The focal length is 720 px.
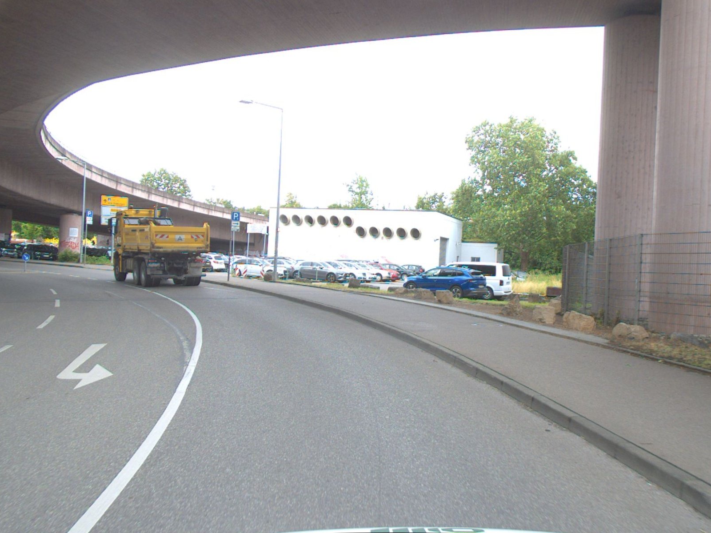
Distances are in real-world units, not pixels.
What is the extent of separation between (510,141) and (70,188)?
45676mm

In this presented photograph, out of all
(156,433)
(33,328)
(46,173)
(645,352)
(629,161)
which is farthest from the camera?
(46,173)

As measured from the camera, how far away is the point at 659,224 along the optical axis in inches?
628

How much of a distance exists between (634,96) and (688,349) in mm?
11923

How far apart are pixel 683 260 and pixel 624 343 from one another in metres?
4.50

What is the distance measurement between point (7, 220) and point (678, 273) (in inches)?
2759

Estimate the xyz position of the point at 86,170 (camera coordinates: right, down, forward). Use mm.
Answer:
(-20746, -7101, 56459)

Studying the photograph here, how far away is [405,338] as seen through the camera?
44.7 ft

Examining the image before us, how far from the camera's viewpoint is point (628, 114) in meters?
20.5

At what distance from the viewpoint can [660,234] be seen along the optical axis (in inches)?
624

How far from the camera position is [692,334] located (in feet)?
47.2

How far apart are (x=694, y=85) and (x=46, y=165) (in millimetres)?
53524

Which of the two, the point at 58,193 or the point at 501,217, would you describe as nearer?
the point at 58,193

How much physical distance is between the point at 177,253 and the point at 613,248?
19.0m

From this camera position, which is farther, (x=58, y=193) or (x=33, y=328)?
(x=58, y=193)

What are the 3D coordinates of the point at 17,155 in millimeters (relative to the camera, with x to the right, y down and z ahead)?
(-24992, -7822, 54324)

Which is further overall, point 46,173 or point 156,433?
point 46,173

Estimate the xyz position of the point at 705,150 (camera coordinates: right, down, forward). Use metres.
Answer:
(7.54, -2.39, 15.12)

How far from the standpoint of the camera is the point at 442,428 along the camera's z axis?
21.6 feet

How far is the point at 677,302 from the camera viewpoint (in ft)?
50.3

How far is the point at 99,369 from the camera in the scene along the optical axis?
32.5 ft

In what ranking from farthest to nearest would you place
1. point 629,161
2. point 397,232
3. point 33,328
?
1. point 397,232
2. point 629,161
3. point 33,328

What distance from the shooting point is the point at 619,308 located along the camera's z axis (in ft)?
56.7
